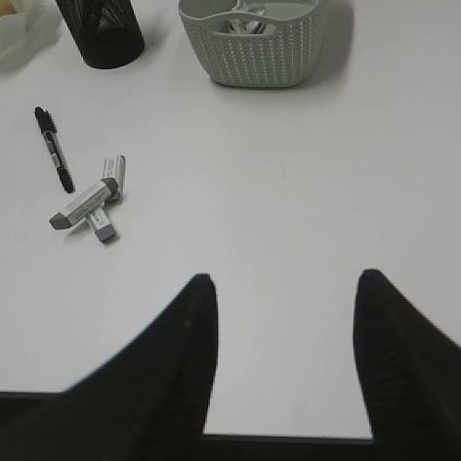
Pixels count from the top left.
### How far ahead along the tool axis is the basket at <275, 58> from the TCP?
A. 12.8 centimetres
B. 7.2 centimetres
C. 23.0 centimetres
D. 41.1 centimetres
D.

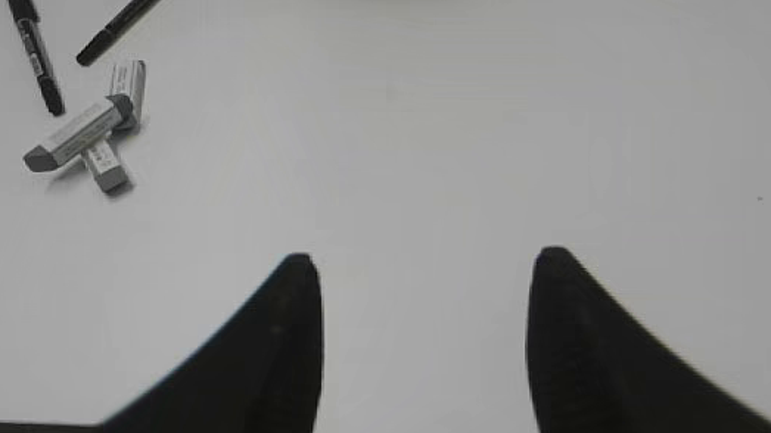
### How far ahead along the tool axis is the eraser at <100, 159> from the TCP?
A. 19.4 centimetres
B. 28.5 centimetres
B.

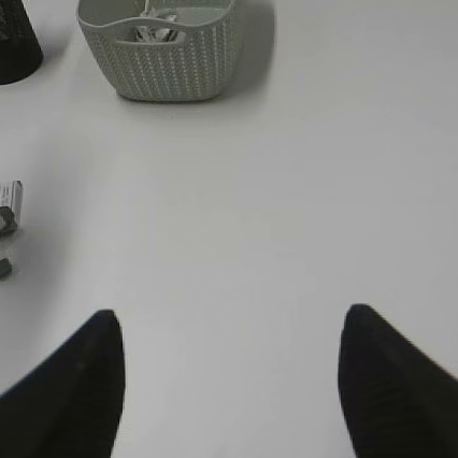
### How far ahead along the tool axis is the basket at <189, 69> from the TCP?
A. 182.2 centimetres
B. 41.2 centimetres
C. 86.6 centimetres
B.

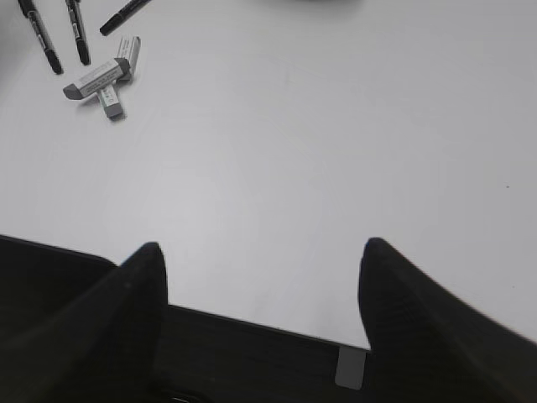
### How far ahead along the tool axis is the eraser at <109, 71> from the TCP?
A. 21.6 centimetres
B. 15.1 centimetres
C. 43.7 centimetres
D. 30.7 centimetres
D.

